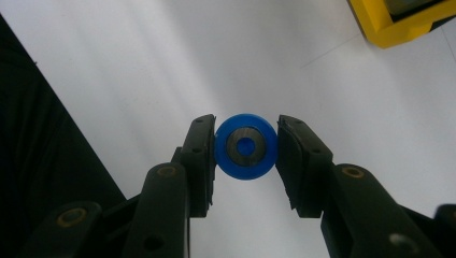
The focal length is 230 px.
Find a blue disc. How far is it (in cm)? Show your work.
Pixel: (247, 171)
Opposite edges: (245, 114), (245, 178)
Size in the image = 178 − 114 = 64 px
True size ≈ 2.5 cm
Depth = focal length × true size ÷ size in the image = 230 × 2.5 ÷ 64 = 9.0 cm
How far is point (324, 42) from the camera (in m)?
0.217
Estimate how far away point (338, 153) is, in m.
0.234
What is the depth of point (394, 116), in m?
0.231
